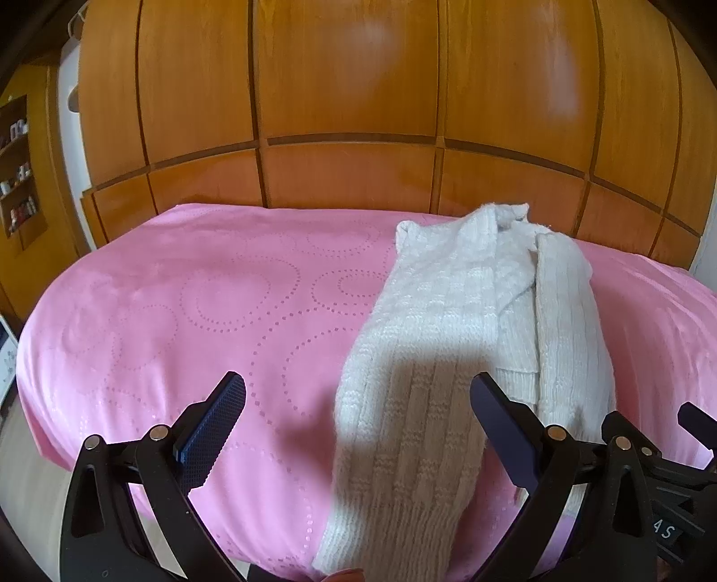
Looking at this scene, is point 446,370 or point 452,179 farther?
point 452,179

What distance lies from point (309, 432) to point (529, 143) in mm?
618

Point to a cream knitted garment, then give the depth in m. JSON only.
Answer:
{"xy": [453, 340], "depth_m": 0.210}

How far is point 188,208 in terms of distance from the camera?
582mm

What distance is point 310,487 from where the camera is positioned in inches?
5.43

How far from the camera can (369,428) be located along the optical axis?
0.531 feet

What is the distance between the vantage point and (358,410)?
172mm

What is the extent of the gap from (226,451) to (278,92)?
0.603 m

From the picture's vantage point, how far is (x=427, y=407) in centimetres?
16.8

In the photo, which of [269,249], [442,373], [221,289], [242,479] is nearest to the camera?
[242,479]

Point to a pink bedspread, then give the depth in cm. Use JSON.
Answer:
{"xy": [188, 314], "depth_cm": 26.5}

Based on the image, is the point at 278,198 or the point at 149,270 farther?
the point at 278,198

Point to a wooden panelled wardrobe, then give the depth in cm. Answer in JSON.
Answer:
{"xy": [350, 99], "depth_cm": 44.0}

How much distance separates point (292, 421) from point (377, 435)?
0.198 ft

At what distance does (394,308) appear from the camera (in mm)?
251

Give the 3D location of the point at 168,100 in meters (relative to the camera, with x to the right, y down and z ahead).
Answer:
(-0.472, -0.494, 0.431)

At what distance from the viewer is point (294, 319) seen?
261 millimetres

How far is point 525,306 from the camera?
0.242 metres

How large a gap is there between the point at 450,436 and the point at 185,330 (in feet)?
0.850

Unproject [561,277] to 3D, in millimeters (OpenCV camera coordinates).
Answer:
(237, -25, 260)
